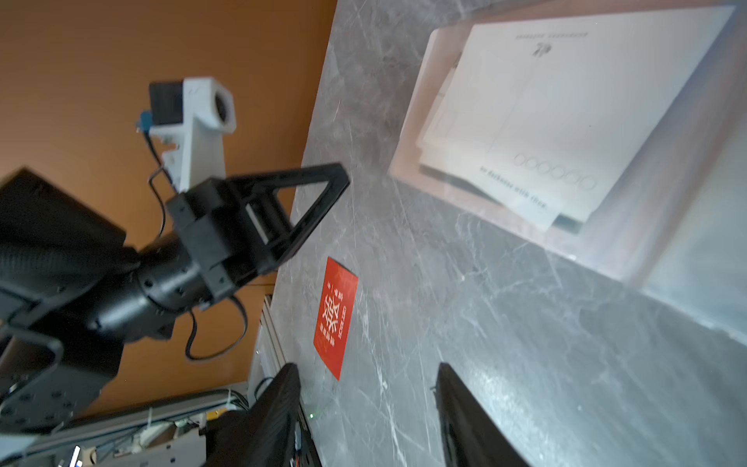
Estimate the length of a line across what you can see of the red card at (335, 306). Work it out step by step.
Real size ≈ 14.3 cm
Endpoints: (325, 364), (343, 267)
Size in the image = √((343 - 325)² + (364 - 267)²) = 99 px
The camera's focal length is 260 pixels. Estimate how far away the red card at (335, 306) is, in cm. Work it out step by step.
Distance = focal length · real size / size in the image = 260 · 14.3 / 99 = 37.6 cm
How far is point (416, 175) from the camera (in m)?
0.27
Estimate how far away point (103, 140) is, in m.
0.42
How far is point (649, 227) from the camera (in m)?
0.12
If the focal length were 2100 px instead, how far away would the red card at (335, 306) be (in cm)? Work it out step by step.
Distance = focal length · real size / size in the image = 2100 · 14.3 / 99 = 303.3 cm
